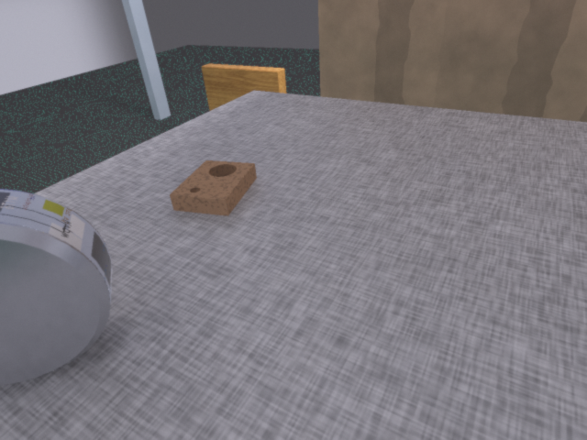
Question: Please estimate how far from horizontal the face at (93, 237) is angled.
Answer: Roughly 73°.

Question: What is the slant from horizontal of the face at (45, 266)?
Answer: Roughly 90°.

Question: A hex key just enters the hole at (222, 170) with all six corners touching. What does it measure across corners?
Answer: Roughly 2.3 centimetres.

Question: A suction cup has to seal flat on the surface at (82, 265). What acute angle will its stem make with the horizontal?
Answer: Roughly 12°.

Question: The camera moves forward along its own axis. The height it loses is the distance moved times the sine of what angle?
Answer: Roughly 34°.

